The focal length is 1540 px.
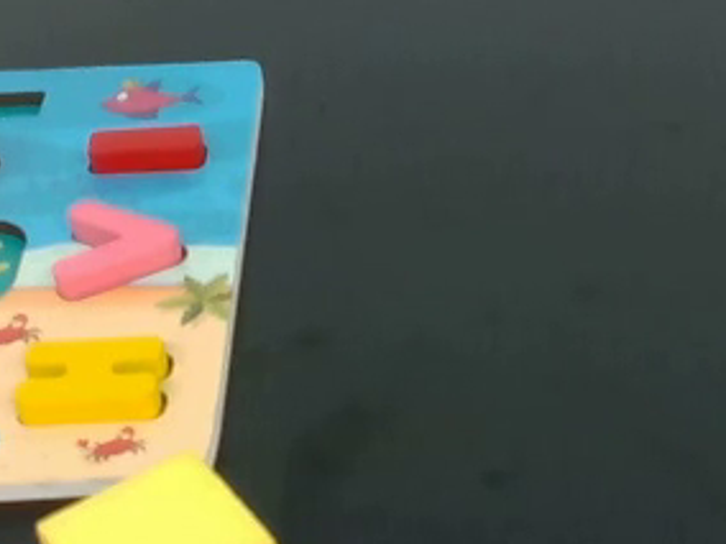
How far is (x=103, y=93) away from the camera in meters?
0.50

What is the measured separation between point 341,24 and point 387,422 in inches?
7.42

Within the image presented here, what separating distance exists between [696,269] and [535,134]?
77mm

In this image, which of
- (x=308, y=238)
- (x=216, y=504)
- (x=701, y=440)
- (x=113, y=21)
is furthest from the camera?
(x=113, y=21)

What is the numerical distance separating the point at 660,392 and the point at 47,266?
0.563 ft

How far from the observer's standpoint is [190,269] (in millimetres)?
427

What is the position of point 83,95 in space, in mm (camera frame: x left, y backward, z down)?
(89, -500, -56)

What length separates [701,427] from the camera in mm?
374

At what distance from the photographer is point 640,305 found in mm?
409

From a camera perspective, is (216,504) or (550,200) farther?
(550,200)

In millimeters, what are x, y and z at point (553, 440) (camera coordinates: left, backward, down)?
(-47, -375, 41)

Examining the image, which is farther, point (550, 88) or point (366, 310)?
point (550, 88)

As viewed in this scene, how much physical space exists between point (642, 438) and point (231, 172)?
6.15 inches

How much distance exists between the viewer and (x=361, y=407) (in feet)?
1.27

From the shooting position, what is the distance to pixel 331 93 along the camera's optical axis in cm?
49.3

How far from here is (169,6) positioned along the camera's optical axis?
543 mm

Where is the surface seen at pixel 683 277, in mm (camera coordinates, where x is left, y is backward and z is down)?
(-87, -415, 1)

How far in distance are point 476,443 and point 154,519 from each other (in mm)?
93

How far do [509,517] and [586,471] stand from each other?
23mm

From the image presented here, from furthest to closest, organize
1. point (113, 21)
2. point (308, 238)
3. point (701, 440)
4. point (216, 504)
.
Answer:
point (113, 21)
point (308, 238)
point (701, 440)
point (216, 504)

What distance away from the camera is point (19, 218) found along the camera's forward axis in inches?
17.71

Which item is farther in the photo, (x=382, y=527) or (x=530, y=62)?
(x=530, y=62)

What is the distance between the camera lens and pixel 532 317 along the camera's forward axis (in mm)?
408
